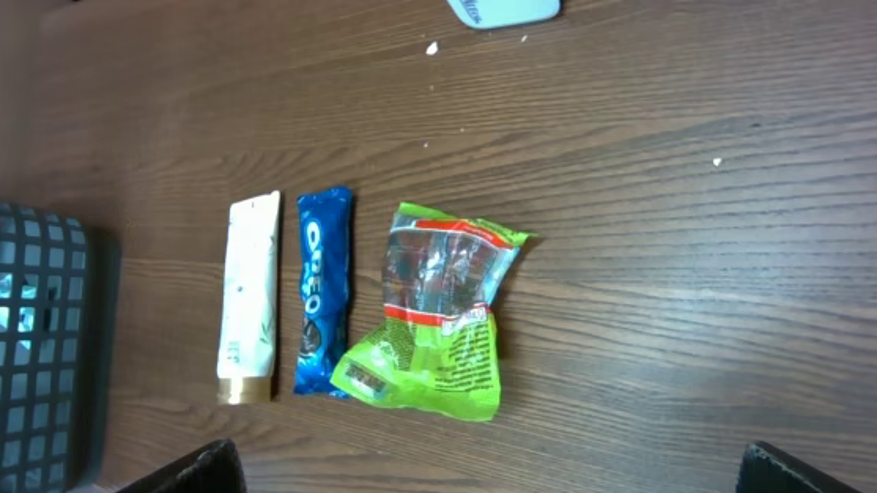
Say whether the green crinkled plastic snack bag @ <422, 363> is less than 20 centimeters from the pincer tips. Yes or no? no
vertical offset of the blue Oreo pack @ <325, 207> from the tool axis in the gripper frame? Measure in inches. down 2.5 inches
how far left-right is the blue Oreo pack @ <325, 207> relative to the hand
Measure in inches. left 6.0 inches
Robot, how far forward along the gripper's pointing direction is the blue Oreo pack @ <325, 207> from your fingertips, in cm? 38.7 centimeters
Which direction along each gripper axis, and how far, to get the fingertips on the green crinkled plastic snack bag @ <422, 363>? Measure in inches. left 2.0 inches / down 5.9 inches / forward 10.2 inches
